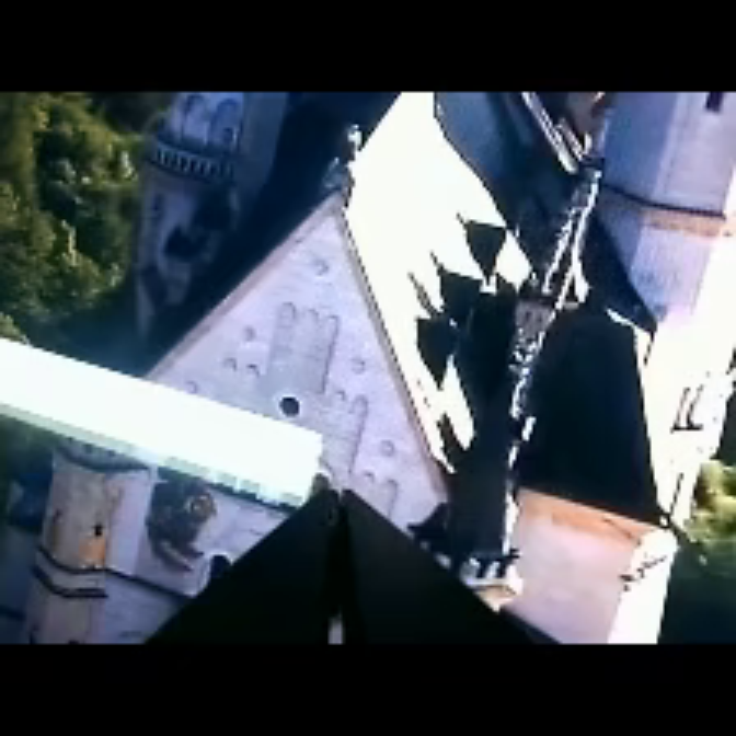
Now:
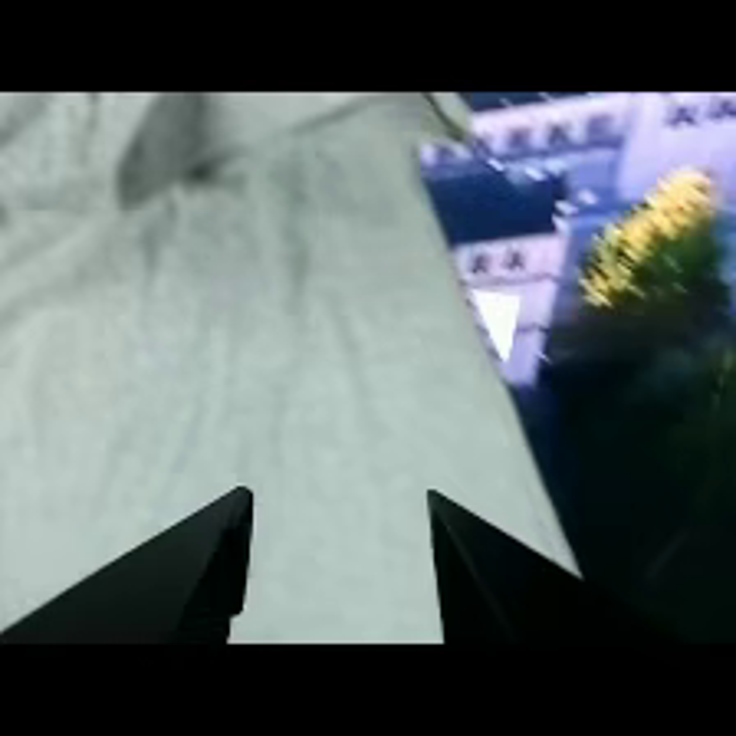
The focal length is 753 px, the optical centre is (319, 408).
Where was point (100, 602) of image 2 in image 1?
on the gripper
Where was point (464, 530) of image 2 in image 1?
on the gripper
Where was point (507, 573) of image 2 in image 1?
on the gripper
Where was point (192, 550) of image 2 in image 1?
on the gripper
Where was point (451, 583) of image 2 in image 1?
on the gripper
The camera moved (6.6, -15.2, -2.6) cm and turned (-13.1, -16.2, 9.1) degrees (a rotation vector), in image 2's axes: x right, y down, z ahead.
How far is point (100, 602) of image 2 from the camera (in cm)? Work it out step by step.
Same point in image 1: it moves with the camera, so can't triangulate
Estimated depth ≈ 12.7 cm
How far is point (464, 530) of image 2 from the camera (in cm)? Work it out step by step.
Same point in image 1: it moves with the camera, so can't triangulate
Estimated depth ≈ 16.7 cm
